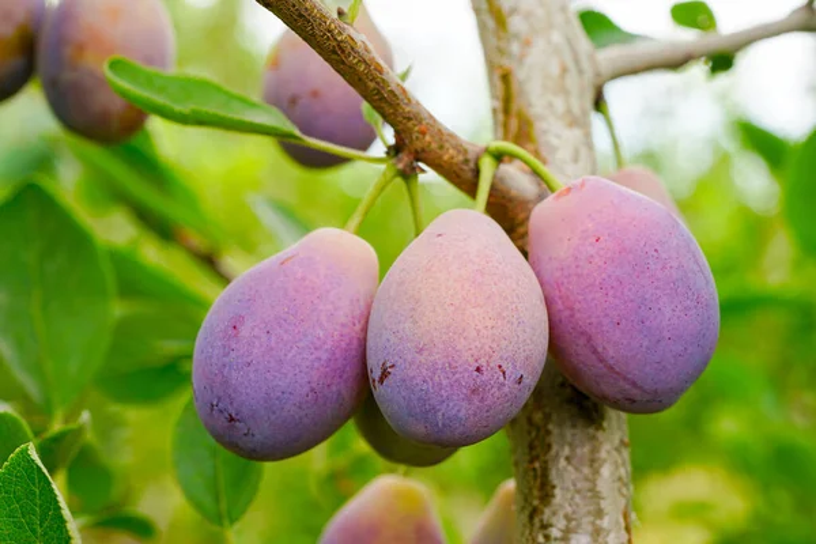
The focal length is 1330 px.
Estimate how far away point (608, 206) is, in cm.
30.9
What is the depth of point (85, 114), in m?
0.430
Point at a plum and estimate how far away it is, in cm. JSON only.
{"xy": [456, 332], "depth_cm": 28.8}
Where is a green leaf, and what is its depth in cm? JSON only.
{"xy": [196, 101], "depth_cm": 34.4}
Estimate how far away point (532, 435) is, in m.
0.329
